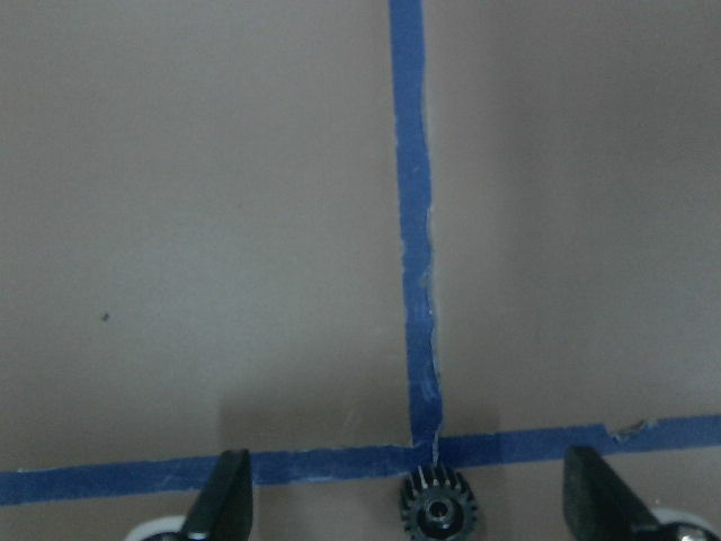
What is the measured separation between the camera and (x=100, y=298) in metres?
0.160

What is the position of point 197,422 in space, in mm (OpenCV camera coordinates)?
(-54, 47, 164)

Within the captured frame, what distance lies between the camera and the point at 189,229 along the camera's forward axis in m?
0.160

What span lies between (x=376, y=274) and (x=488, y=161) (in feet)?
0.160

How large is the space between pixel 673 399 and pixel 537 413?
4.5 centimetres

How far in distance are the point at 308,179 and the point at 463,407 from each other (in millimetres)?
86

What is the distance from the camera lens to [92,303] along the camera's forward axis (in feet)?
0.526

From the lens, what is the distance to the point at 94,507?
0.541ft

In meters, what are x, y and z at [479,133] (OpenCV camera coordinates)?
(0.033, -0.042, 0.161)

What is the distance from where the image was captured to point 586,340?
168 millimetres

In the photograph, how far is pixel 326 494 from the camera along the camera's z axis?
168 mm

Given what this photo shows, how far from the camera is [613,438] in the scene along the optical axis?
171 millimetres

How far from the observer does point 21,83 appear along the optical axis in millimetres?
154

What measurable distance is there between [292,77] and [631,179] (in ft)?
0.359

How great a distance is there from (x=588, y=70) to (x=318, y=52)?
8.3 cm

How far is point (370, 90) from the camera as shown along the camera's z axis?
0.159 m

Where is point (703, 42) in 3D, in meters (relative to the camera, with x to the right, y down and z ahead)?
(0.104, -0.071, 0.163)

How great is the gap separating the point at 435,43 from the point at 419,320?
85mm
